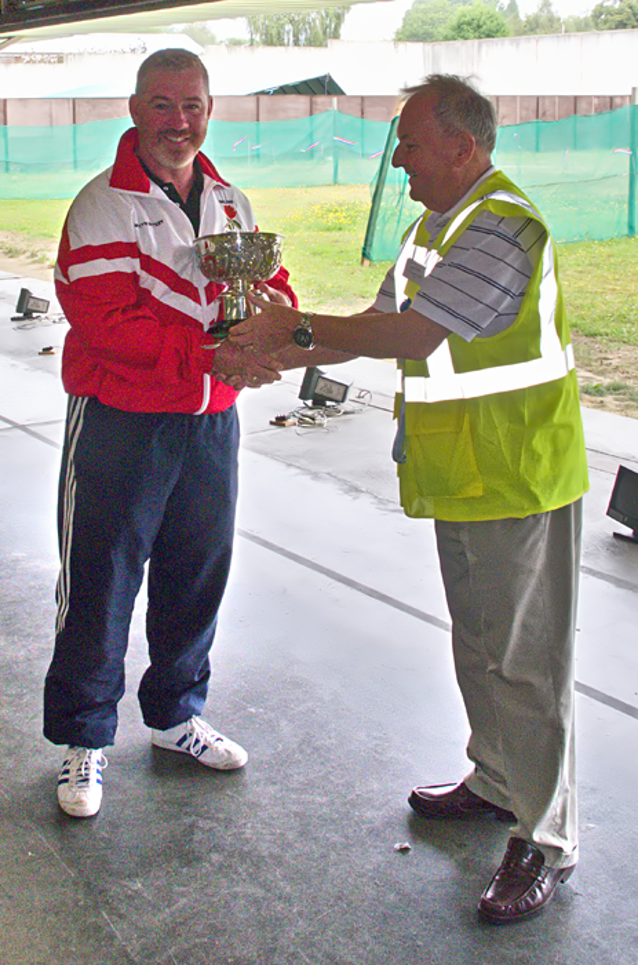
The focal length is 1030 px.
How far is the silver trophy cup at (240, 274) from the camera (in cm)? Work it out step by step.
Edge pixels: (222, 232), (222, 339)
Actual size: about 24.8 cm
Apparent size = 339 - 232 = 107 px
Distance = focal length * actual size / apparent size = 1030 * 24.8 / 107 = 238.7 cm
